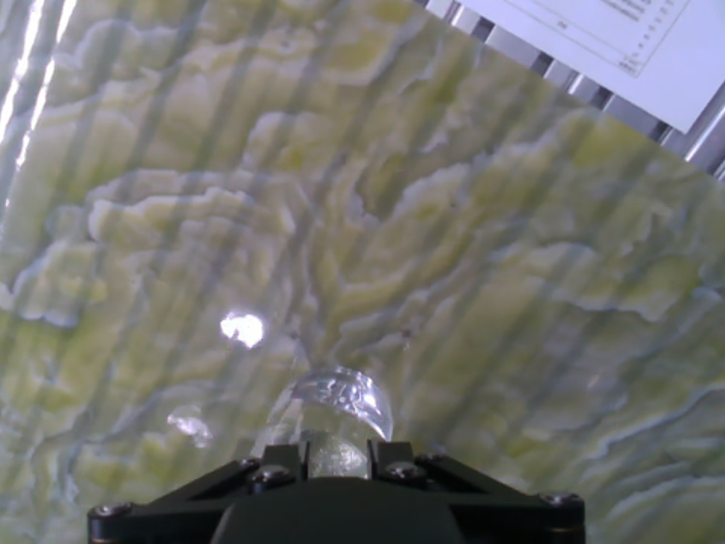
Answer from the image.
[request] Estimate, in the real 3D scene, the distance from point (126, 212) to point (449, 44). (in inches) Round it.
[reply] 10 in
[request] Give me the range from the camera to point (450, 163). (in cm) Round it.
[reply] 42 cm
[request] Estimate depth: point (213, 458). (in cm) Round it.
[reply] 53 cm
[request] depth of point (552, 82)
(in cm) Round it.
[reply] 40 cm
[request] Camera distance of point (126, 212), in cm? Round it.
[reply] 47 cm
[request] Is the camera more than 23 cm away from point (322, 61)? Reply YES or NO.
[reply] YES
